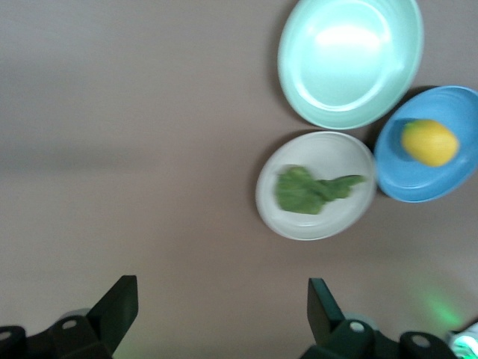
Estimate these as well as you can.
Operator: Give the lateral move that would center the gripper on the mint-green plate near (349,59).
Robot: right: 16.2 centimeters
Operator: would 20 centimeters of forward travel leave the gripper short of the mint-green plate
(yes/no)
Robot: yes
Operator: how much distance between gripper fingers and the lemon
Robot: 40.4 centimeters
